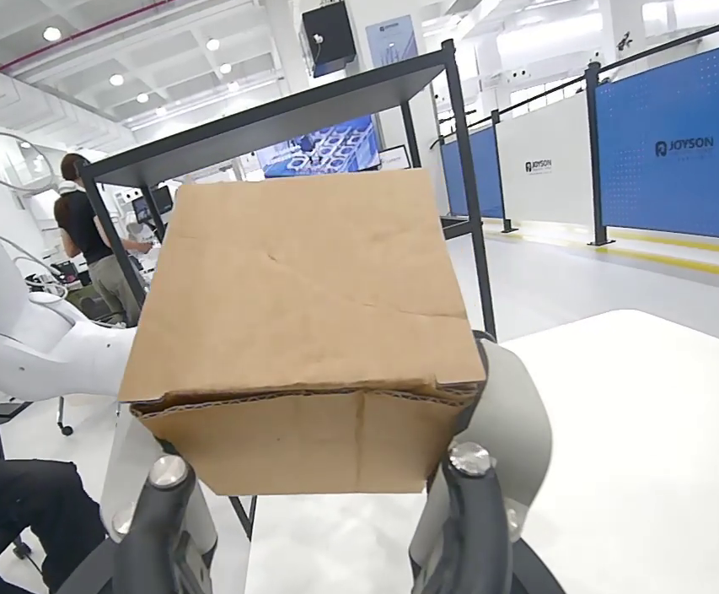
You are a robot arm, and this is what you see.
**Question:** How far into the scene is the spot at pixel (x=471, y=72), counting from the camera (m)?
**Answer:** 5.929 m.

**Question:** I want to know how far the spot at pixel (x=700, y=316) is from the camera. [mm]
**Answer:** 1727 mm.

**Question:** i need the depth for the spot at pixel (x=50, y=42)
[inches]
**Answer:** 218.4 in.

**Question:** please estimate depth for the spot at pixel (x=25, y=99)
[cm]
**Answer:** 529.2 cm.

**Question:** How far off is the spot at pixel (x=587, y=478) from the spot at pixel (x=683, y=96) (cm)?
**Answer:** 262.5 cm.

